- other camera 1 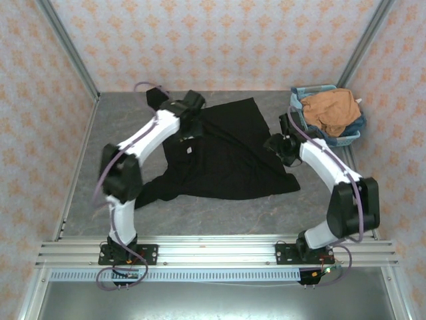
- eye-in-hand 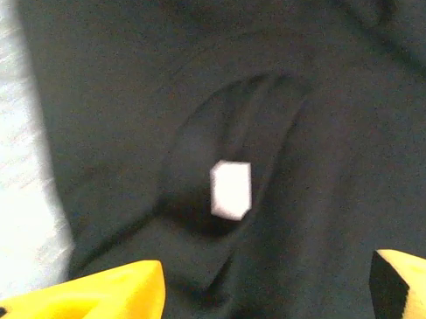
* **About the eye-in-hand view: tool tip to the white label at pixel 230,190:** 117mm
